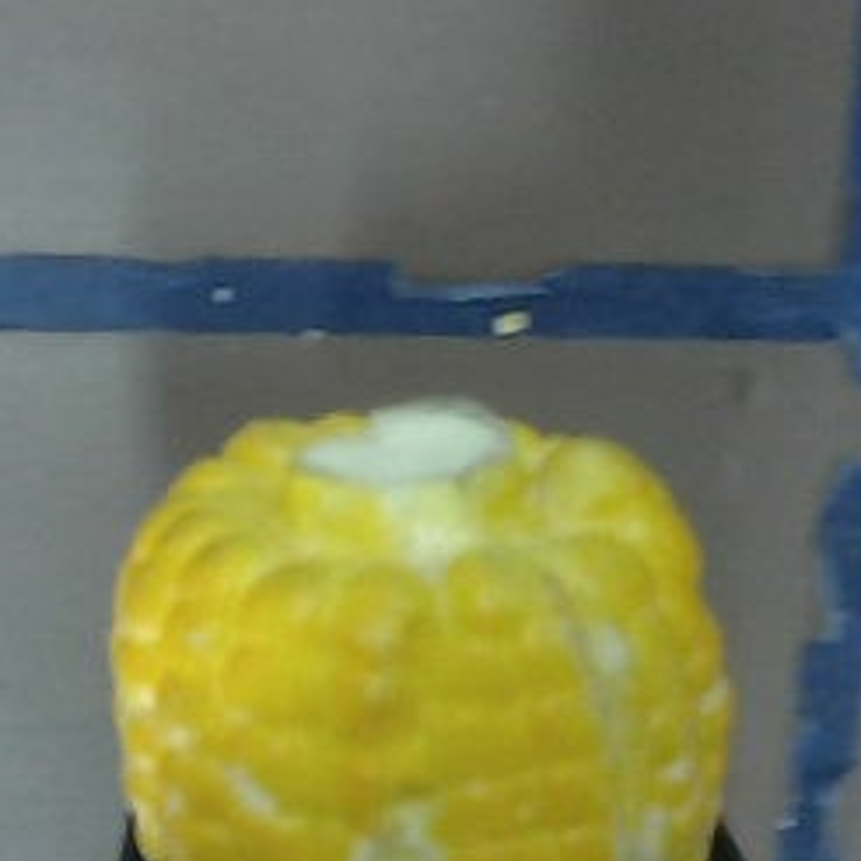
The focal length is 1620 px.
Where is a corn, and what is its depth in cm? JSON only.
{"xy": [425, 698], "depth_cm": 11.9}
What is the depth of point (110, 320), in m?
0.223
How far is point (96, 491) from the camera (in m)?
0.229
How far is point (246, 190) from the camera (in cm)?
22.0
